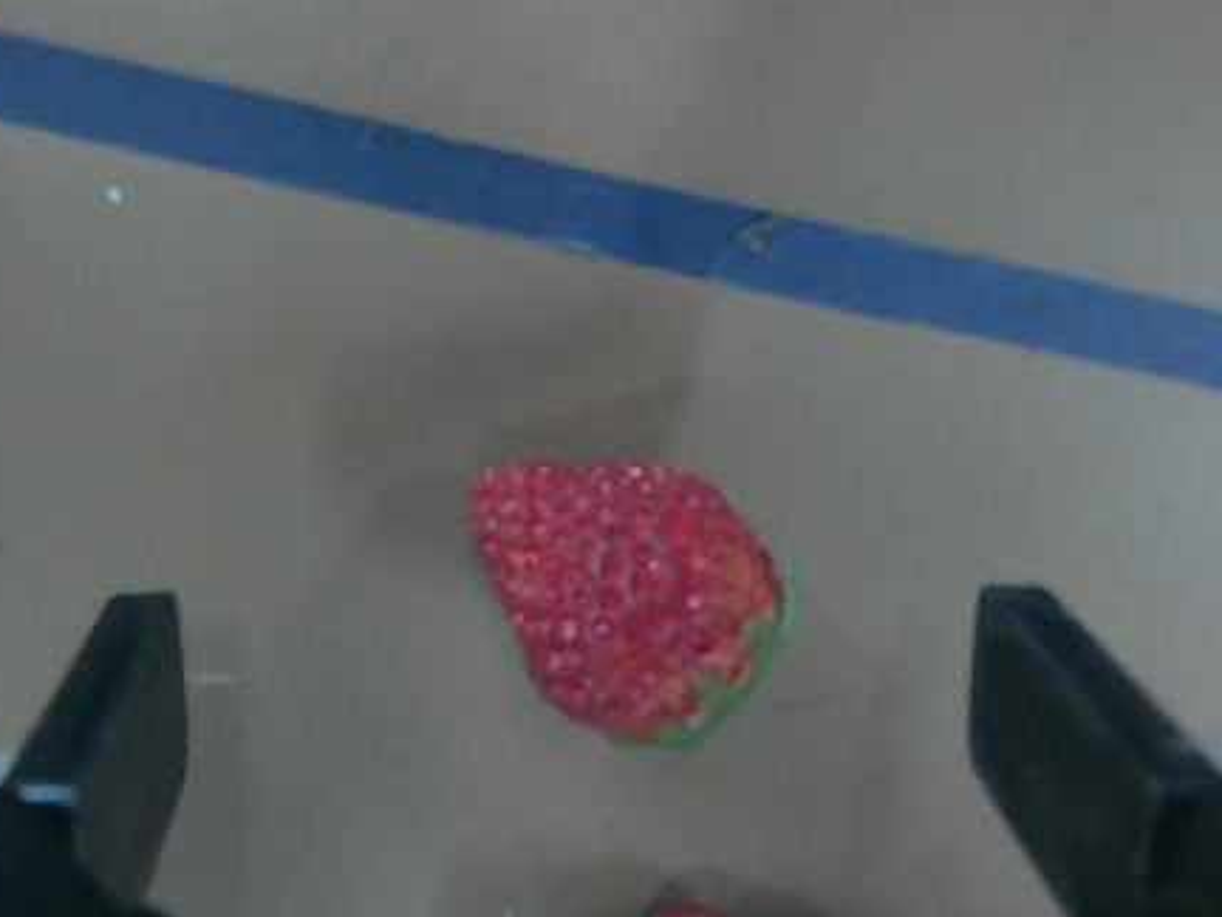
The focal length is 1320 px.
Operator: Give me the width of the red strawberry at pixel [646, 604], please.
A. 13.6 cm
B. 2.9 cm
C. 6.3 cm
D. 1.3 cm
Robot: B.
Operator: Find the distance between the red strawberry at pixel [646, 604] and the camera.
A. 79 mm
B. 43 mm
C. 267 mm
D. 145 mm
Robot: D.
